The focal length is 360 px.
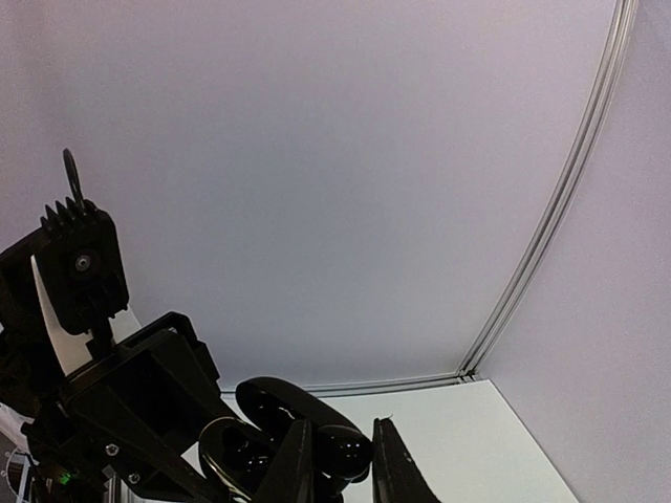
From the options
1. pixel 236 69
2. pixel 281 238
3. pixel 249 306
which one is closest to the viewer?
pixel 236 69

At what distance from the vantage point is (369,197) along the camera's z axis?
0.504 metres

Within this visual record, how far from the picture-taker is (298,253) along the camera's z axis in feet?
1.693

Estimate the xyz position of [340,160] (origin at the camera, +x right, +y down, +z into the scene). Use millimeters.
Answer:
(4, -119, 464)

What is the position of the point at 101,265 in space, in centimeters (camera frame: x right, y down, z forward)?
(-9.5, 0.6, 12.2)

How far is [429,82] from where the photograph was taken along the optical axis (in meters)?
0.440

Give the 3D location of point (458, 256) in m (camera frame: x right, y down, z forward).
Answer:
(0.215, 0.010, 0.609)

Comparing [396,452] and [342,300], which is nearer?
[396,452]

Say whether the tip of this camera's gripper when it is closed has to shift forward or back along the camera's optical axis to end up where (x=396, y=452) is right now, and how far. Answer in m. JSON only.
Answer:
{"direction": "back", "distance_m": 0.021}

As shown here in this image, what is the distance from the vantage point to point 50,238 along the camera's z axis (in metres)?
0.100

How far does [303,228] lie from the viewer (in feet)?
1.639

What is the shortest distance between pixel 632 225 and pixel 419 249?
1.272 ft

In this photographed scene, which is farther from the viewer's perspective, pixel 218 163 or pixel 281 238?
pixel 281 238

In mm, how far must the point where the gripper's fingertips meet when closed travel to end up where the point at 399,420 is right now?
550

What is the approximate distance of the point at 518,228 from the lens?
622 millimetres

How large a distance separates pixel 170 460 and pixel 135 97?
0.392 m

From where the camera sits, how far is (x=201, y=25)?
0.328 meters

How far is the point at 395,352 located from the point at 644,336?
1.553ft

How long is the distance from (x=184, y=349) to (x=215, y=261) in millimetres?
346

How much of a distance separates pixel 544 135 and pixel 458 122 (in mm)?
194

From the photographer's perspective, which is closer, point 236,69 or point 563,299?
point 236,69

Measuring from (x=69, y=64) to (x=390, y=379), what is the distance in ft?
2.578

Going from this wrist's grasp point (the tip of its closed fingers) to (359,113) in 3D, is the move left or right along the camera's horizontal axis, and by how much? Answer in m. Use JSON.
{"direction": "right", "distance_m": 0.027}

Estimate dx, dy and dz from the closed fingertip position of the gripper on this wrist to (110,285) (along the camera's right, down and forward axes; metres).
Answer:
(-0.095, -0.038, 0.034)

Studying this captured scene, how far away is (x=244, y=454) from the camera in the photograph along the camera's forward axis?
0.329 feet

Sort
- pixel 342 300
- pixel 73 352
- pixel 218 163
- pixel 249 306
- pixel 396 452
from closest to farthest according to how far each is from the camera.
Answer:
pixel 396 452 < pixel 73 352 < pixel 218 163 < pixel 249 306 < pixel 342 300

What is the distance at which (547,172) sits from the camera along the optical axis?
575mm
